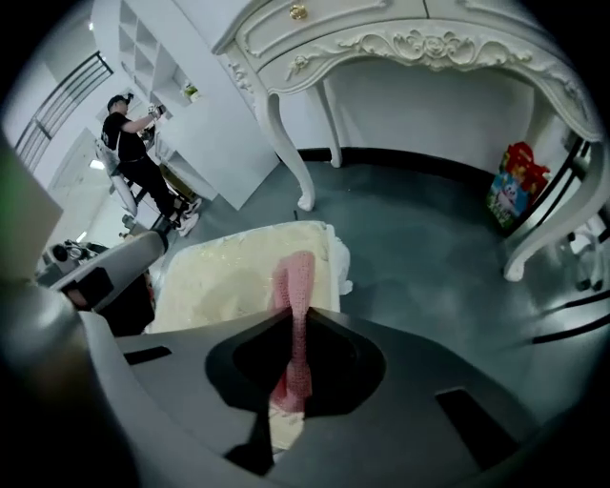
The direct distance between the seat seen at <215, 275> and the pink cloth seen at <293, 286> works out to 11.9 cm.
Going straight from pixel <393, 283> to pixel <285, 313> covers 49.0 cm.
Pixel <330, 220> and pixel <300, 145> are 65.1 cm apart.
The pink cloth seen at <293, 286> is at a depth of 10.3 cm.
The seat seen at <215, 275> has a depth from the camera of 16.1 cm.
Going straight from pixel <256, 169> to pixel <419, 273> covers 119.1 cm.
